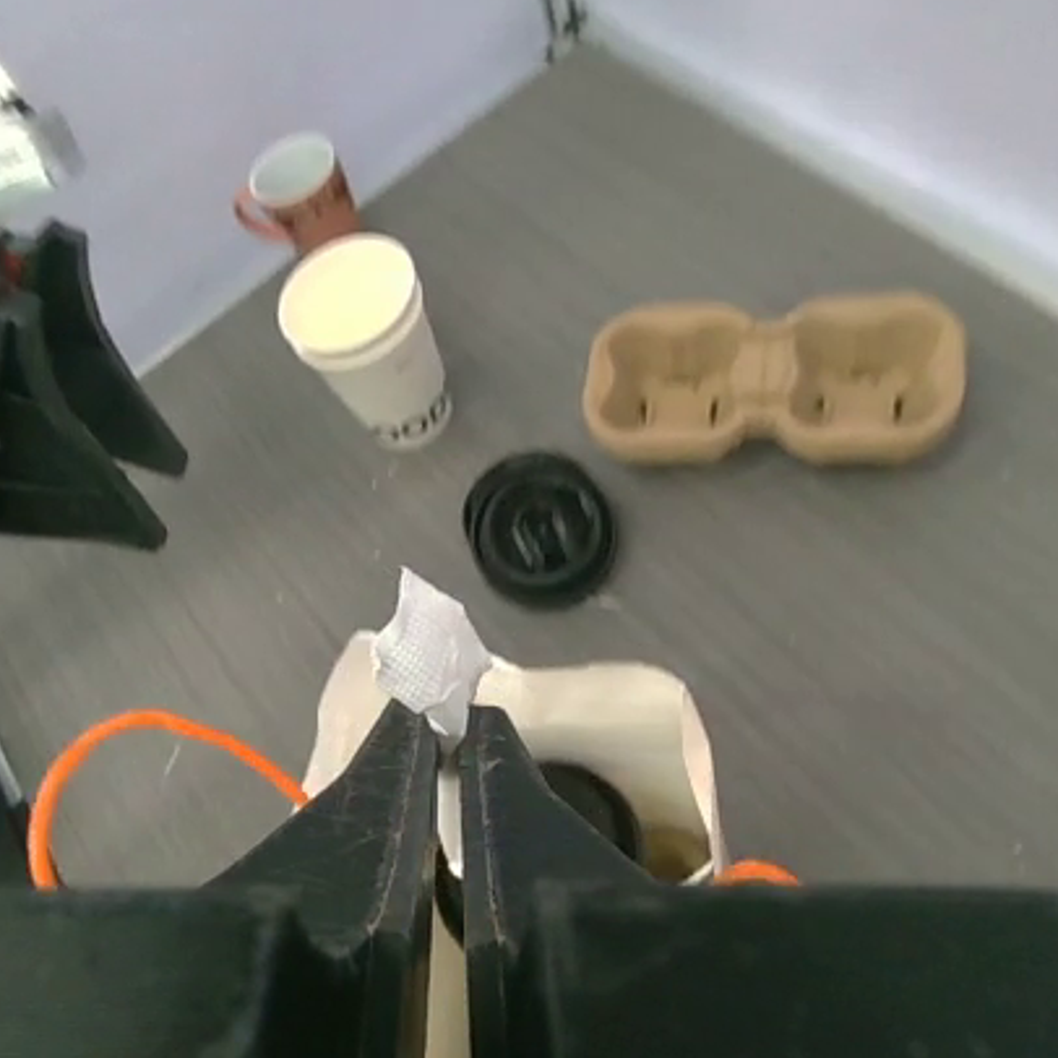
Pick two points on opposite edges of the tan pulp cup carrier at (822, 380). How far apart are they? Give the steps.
Physical size ≈ 21.4 cm
Edges: (584, 389), (964, 375)
Size in the image = √((964 − 584)² + (389 − 375)²) = 380 px
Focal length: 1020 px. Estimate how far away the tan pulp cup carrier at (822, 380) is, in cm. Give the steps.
Distance from the camera = focal length × physical size / size in the image = 1020 × 21.4 / 380 = 57.4 cm
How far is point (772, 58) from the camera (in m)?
0.744
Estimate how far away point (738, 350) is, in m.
0.617
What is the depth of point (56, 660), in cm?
72.7
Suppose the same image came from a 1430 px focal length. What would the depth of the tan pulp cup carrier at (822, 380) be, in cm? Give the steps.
Distance from the camera = focal length × physical size / size in the image = 1430 × 21.4 / 380 = 80.5 cm
